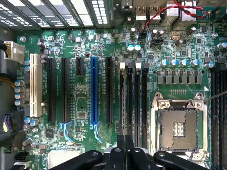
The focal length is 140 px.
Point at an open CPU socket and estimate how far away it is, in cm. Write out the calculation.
Position in the image: (179, 129)
Opposite edges: (151, 129), (207, 129)
Apparent size = 207 − 151 = 56 px
True size ≈ 7.7 cm
Distance = focal length × true size / apparent size = 140 × 7.7 / 56 = 19.2 cm
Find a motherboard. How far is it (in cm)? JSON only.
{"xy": [84, 53], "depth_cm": 19.8}
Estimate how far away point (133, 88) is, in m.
0.195
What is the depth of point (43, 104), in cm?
19.0
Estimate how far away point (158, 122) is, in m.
0.194
